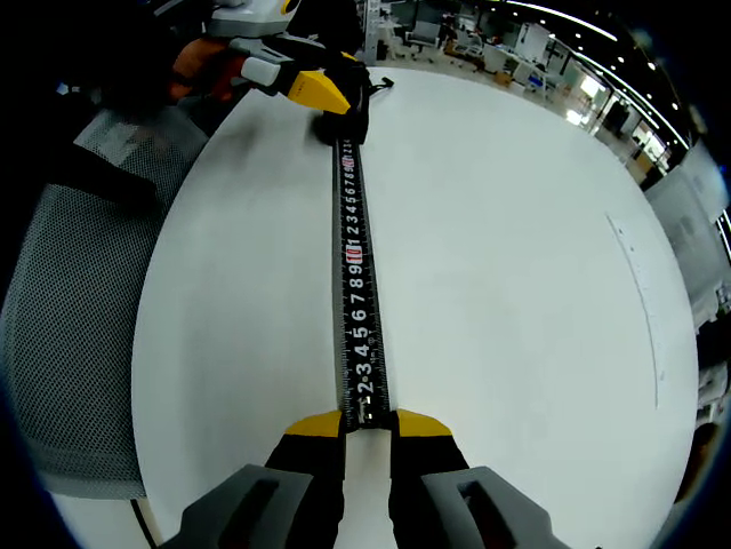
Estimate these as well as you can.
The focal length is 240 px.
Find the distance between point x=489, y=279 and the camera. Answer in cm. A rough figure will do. 15 centimetres
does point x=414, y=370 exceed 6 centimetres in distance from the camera yes
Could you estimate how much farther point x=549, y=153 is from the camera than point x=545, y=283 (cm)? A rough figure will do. 7 centimetres
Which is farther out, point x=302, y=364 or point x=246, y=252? point x=246, y=252
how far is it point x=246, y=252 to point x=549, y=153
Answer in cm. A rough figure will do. 38 centimetres
